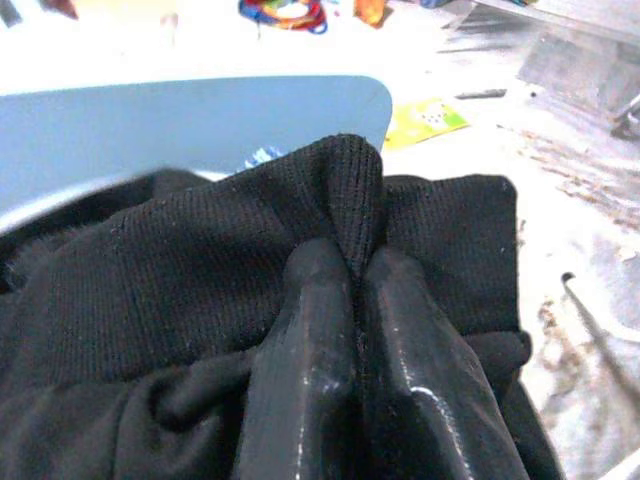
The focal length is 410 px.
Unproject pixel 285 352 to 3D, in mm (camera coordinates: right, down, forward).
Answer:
(-6, 17, 61)

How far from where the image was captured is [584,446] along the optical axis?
30.20 inches

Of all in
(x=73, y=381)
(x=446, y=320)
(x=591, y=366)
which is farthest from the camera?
(x=591, y=366)

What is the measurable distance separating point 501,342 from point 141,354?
0.303 feet

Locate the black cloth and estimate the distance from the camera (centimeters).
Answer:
[351,180], 9.5 centimeters

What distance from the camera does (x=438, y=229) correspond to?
0.105m

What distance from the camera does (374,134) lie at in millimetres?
320

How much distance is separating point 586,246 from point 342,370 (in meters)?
1.172

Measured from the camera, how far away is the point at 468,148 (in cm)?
122.6

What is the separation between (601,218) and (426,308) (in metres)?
1.248

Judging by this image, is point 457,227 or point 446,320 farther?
point 457,227

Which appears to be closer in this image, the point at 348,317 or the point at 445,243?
the point at 348,317

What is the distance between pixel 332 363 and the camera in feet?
0.190

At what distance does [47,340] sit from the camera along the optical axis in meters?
0.099

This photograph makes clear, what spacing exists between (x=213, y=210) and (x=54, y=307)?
0.047m

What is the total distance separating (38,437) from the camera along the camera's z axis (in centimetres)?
8.2

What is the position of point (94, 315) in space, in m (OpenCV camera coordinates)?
(-0.056, 0.019, 0.099)

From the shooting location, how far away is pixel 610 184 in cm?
115.5
